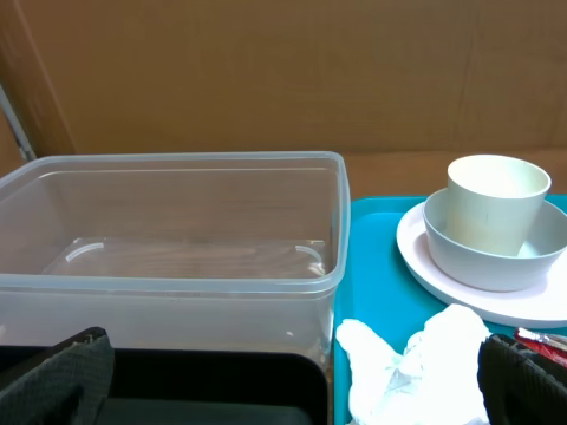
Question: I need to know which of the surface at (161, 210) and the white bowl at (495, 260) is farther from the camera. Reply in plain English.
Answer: The surface at (161, 210) is deeper.

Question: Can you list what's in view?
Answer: A clear plastic bin, a black bin, and a blue tray with a cup in a bowl on a plate, crumpled white tissue and a red wrapper, with a brown panel behind.

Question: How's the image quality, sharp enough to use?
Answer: Well lit, mostly clear, slightly soft

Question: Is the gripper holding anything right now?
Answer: No, nothing between the fingers

